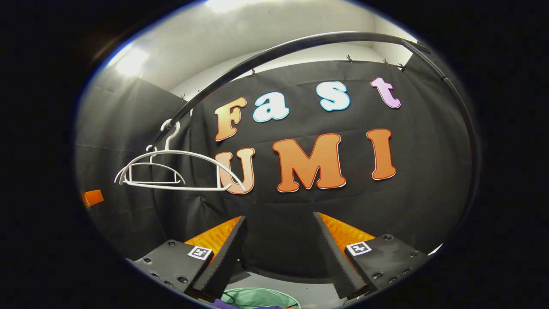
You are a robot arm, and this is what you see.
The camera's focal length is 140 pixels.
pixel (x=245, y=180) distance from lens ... 84 cm
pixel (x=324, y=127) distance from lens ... 71 cm
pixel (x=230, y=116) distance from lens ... 95 cm
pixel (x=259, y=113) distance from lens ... 87 cm
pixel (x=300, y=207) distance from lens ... 71 cm
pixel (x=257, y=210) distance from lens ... 79 cm
